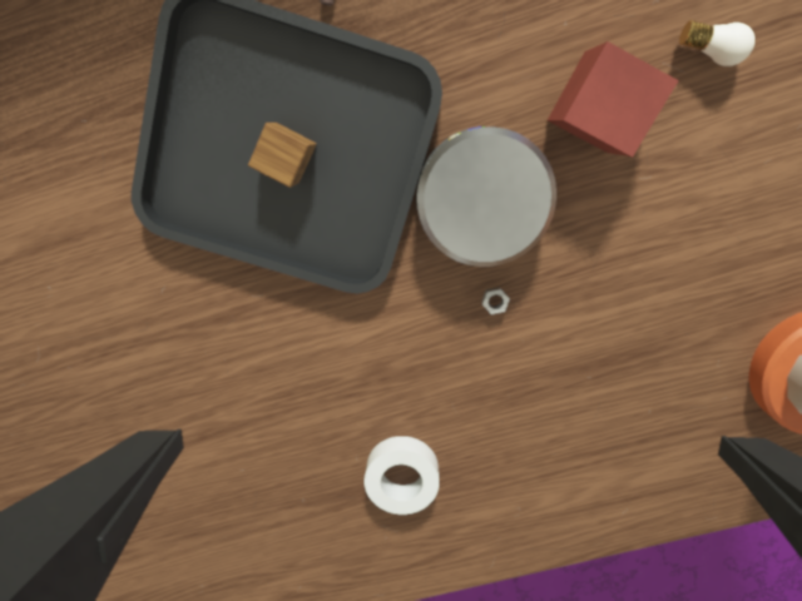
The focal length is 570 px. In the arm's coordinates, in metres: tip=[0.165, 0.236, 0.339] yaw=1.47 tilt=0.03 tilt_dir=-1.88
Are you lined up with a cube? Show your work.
Cube: pixel (612, 99)
Going straight down, the gripper lands at: (430, 226)
Gap right in the picture ≈ 0.099 m
Gap up in the picture ≈ 0.074 m
Picture right, in the arm's axes = (cos(yaw), sin(yaw)) = (cos(1.47), sin(1.47)) = (0.101, 0.995)
Picture up, in the arm's axes = (-sin(yaw), cos(yaw)) = (-0.995, 0.101)
Move = gap right × picture right + gap up × picture up = 0.099 × (0.101, 0.995) + 0.074 × (-0.995, 0.101) = (-0.064, 0.106) m
New position = tip + move = (0.165, 0.236) + (-0.064, 0.106) = (0.101, 0.342) m
Length of the move = √((-0.064)² + 0.106²) = 0.124 m
Lined up (within 0.02 m)? 0.124 ≥ 0.02, so no
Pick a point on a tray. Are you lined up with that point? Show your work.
Tray: pixel (310, 95)
Going straight down, the gripper lands at: (430, 226)
Gap right in the picture ≈ -0.078 m
Gap up in the picture ≈ 0.077 m
Picture right, in the arm's axes = (cos(yaw), sin(yaw)) = (cos(1.47), sin(1.47)) = (0.101, 0.995)
Picture up, in the arm's axes = (-sin(yaw), cos(yaw)) = (-0.995, 0.101)
Move = gap right × picture right + gap up × picture up = -0.078 × (0.101, 0.995) + 0.077 × (-0.995, 0.101) = (-0.084, -0.070) m
New position = tip + move = (0.165, 0.236) + (-0.084, -0.070) = (0.081, 0.166) m
Length of the move = √((-0.084)² + (-0.070)²) = 0.109 m
Lined up (within 0.02 m)? 0.109 ≥ 0.02, so no
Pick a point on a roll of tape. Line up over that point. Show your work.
Roll of tape: pixel (401, 493)
Going straight down, the gripper lands at: (430, 226)
Gap right in the picture ≈ -0.017 m
Gap up in the picture ≈ -0.211 m
Picture right, in the arm's axes = (cos(yaw), sin(yaw)) = (cos(1.47), sin(1.47)) = (0.101, 0.995)
Picture up, in the arm's axes = (-sin(yaw), cos(yaw)) = (-0.995, 0.101)
Move = gap right × picture right + gap up × picture up = -0.017 × (0.101, 0.995) + (-0.211) × (-0.995, 0.101) = (0.208, -0.038) m
New position = tip + move = (0.165, 0.236) + (0.208, -0.038) = (0.373, 0.198) m
Length of the move = √(0.208² + (-0.038)²) = 0.211 m
Lined up already (within 0.02 m)? 0.211 ≥ 0.02, so no
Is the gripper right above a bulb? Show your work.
Bulb: pixel (719, 40)
Going straight down, the gripper lands at: (430, 226)
Gap right in the picture ≈ 0.165 m
Gap up in the picture ≈ 0.108 m
Picture right, in the arm's axes = (cos(yaw), sin(yaw)) = (cos(1.47), sin(1.47)) = (0.101, 0.995)
Picture up, in the arm's axes = (-sin(yaw), cos(yaw)) = (-0.995, 0.101)
Move = gap right × picture right + gap up × picture up = 0.165 × (0.101, 0.995) + 0.108 × (-0.995, 0.101) = (-0.091, 0.175) m
New position = tip + move = (0.165, 0.236) + (-0.091, 0.175) = (0.074, 0.411) m
Length of the move = √((-0.091)² + 0.175²) = 0.197 m
Lined up (within 0.02 m)? 0.197 ≥ 0.02, so no
